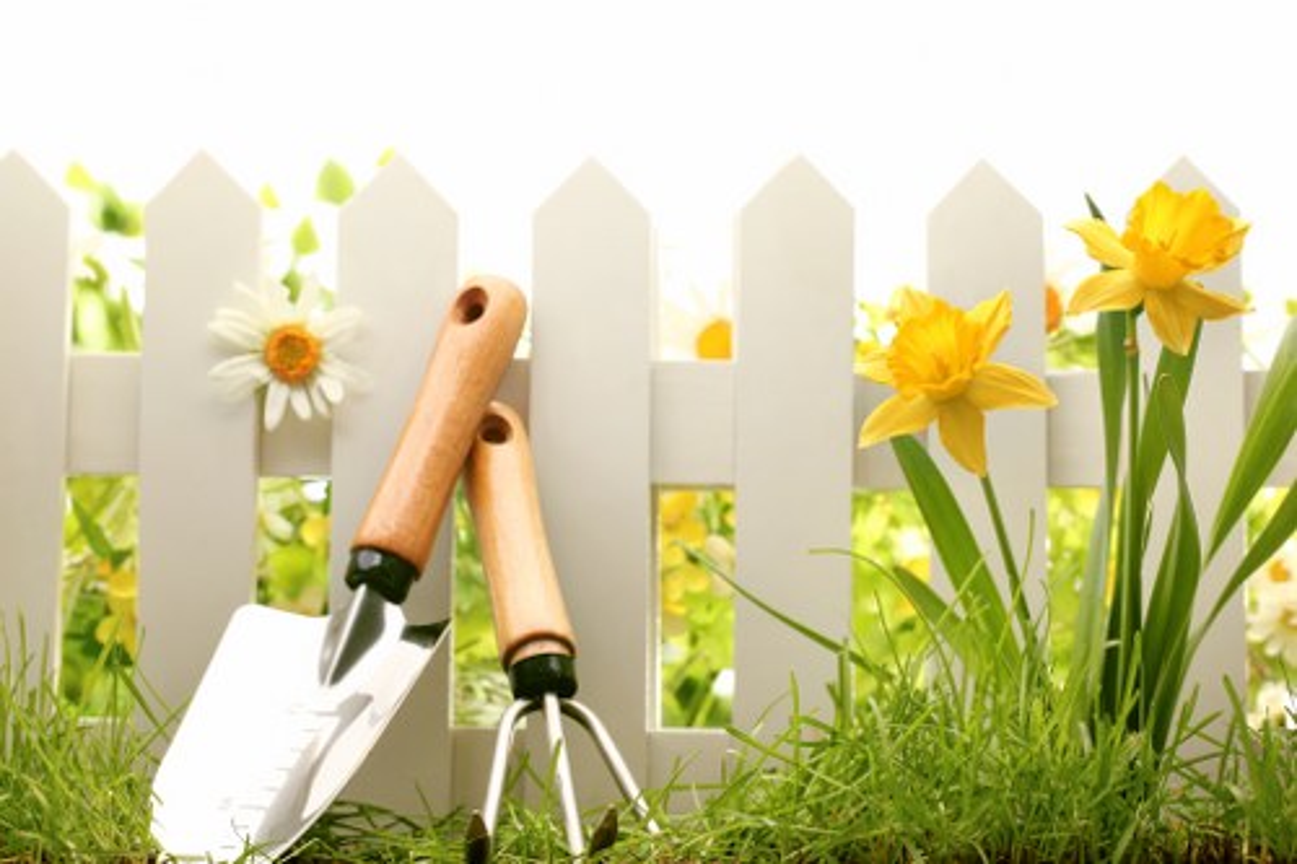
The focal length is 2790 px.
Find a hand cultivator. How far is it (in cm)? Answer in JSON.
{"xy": [530, 631], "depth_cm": 124.4}
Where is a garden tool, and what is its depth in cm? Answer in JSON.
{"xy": [351, 652], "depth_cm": 132.0}
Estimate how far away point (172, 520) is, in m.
1.402
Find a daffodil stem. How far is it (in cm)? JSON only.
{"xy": [1129, 538], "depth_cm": 125.2}
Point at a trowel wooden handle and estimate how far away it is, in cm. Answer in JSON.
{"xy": [444, 419], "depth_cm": 133.3}
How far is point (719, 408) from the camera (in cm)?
139.6
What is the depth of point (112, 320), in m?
1.609
